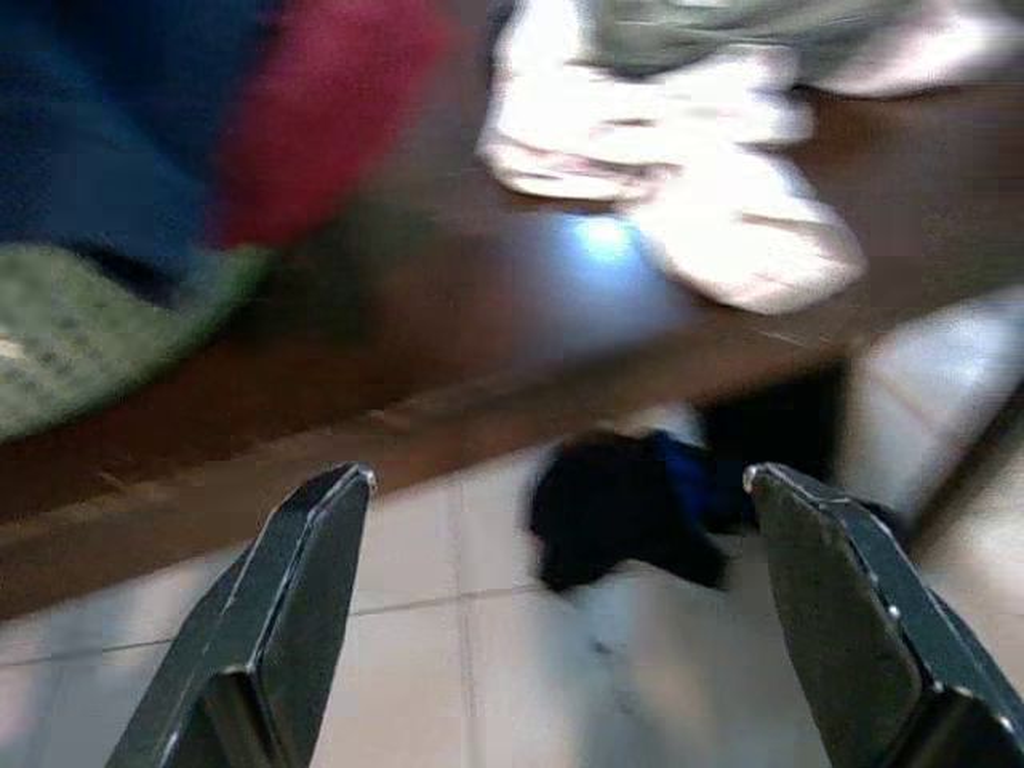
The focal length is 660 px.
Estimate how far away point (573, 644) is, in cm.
88.8
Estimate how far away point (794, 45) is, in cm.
26.6
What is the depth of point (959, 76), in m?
0.278
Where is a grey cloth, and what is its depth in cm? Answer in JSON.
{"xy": [642, 36], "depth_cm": 27.4}
